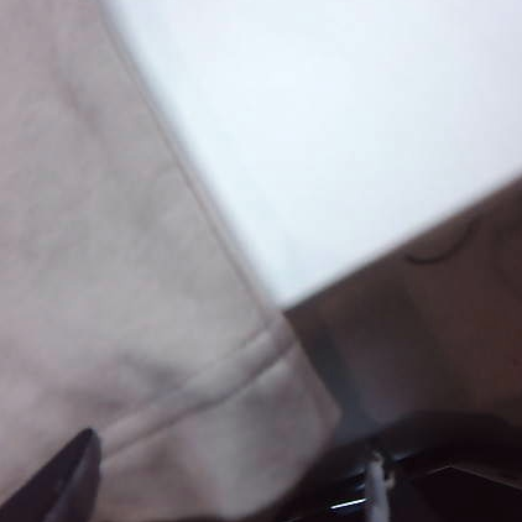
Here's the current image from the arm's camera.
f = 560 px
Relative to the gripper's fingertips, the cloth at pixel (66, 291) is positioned 1.6 in left, 0.2 in up and 1.4 in forward.
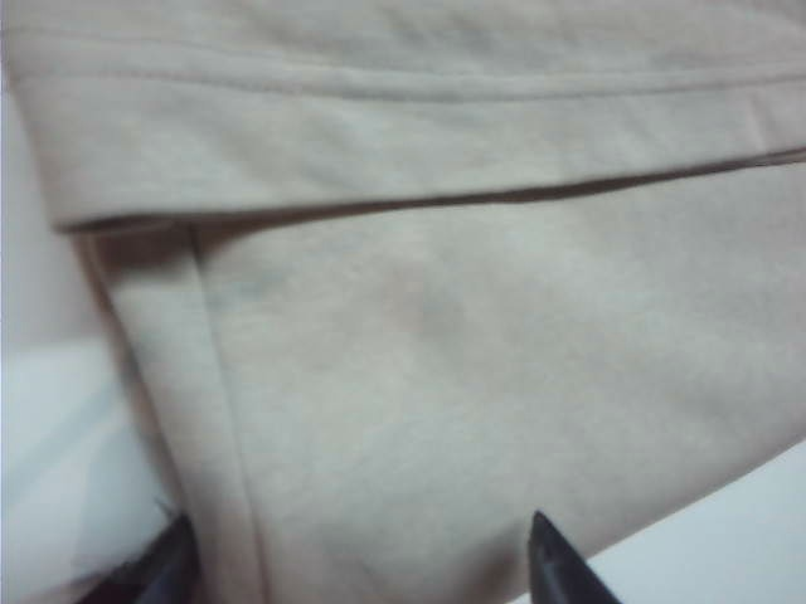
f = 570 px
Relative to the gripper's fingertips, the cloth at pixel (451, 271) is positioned 0.7 in right, 0.9 in up and 2.0 in forward.
